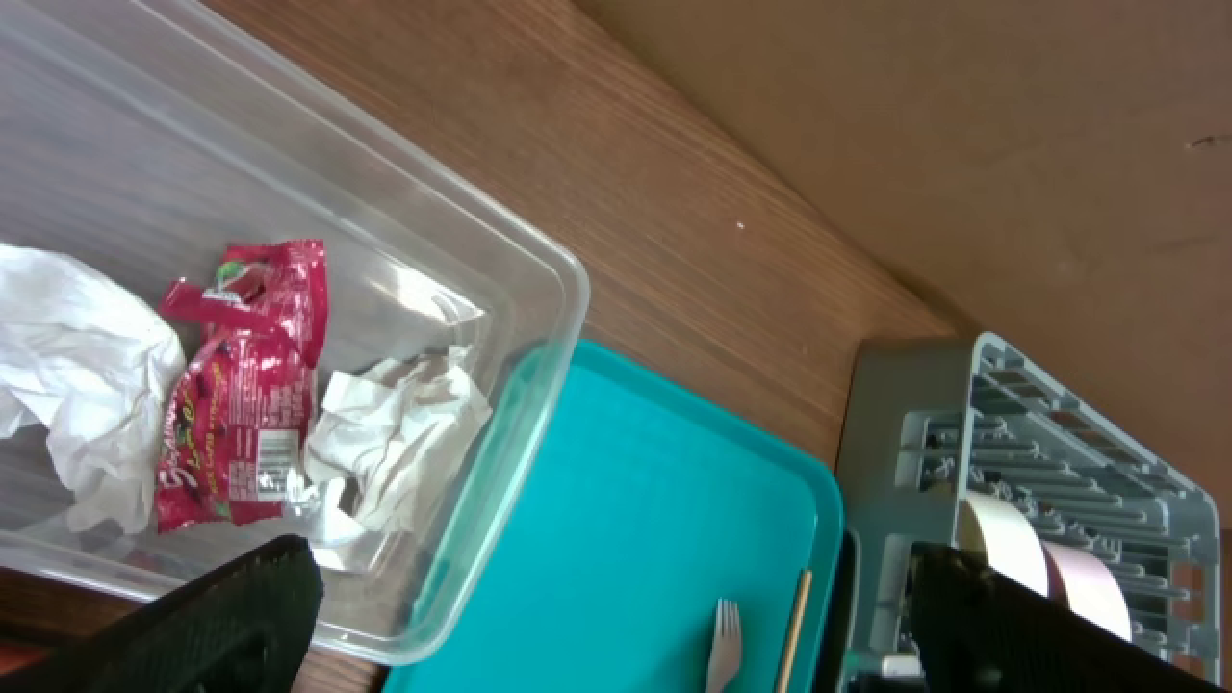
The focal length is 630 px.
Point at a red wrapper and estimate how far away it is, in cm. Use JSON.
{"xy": [241, 412], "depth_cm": 28.6}
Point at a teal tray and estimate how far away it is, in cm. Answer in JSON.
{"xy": [678, 513], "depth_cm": 43.0}
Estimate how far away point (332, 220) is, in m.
0.334
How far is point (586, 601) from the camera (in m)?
0.386
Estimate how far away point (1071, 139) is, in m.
0.390
